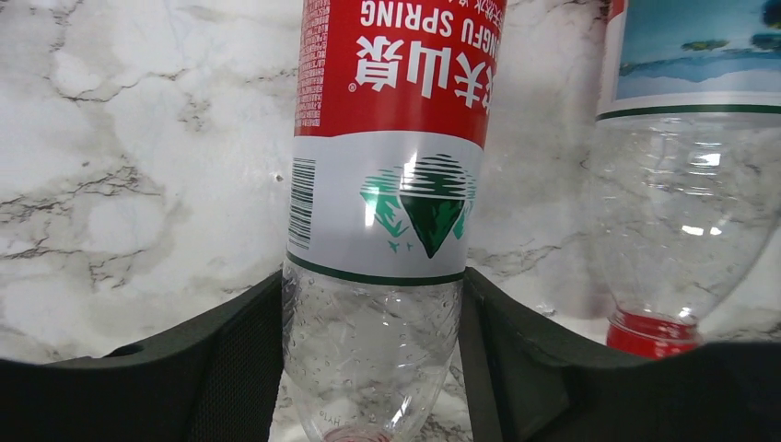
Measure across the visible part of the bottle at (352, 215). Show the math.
Physical span ≈ 5.0 cm
Edges: (290, 211), (468, 225)
Span in the image = √((468 − 290)² + (225 − 211)²) = 179 px
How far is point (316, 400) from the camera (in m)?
0.116
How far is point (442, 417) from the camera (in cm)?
20.2
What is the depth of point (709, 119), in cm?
12.5
